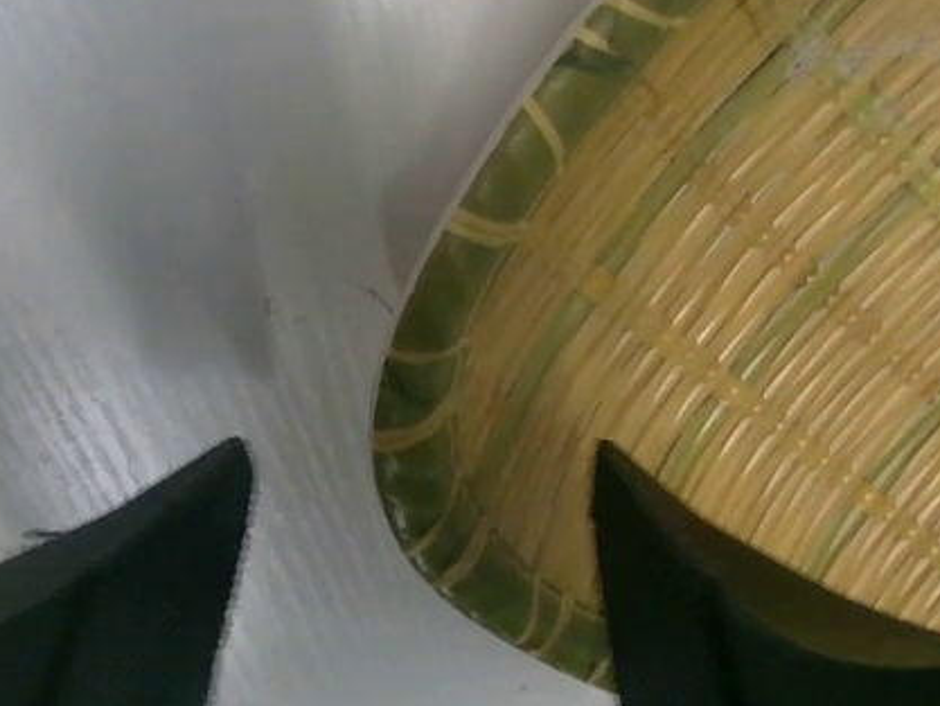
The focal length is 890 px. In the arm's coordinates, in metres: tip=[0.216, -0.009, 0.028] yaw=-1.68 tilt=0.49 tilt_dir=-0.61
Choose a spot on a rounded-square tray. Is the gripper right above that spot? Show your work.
Rounded-square tray: at (857, 258)
Spot straight below the gripper: (414, 454)
Gap right in the image: about 0.081 m
Gap up in the image: about 0.028 m
Image right, in the arm's axes = (cos(yaw), sin(yaw)) = (cos(-1.68), sin(-1.68)) = (-0.109, -0.994)
Image up, in the arm's axes = (-sin(yaw), cos(yaw)) = (0.994, -0.109)
Move = gap right * image right + gap up * image up = 0.081 * (-0.109, -0.994) + 0.028 * (0.994, -0.109) = (0.019, -0.084) m
New position = tip + move = (0.216, -0.009) + (0.019, -0.084) = (0.235, -0.093) m
Distance to move = sqrt(0.019^2 + (-0.084)^2) = 0.086 m
Lined up (within 0.02 m)? 0.086 >= 0.02, so no
